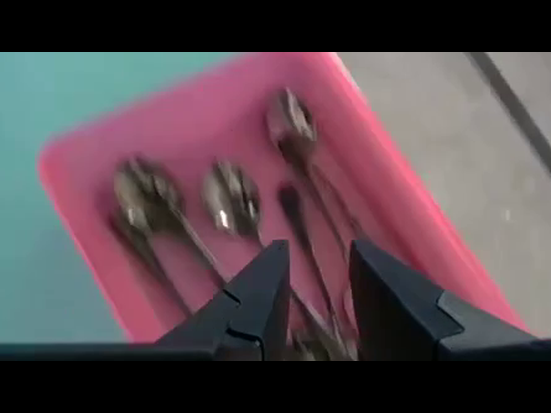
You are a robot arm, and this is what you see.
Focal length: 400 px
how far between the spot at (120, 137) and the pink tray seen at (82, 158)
2.4 centimeters
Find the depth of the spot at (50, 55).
30.0 centimeters
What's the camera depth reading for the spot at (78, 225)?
21.7 centimeters
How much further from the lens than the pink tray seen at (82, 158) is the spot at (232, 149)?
6.2 centimeters
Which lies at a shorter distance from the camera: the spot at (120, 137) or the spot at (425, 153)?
the spot at (120, 137)
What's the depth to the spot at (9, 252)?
26.0 centimeters
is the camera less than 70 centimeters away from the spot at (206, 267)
yes
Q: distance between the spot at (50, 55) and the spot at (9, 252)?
14.6 centimeters
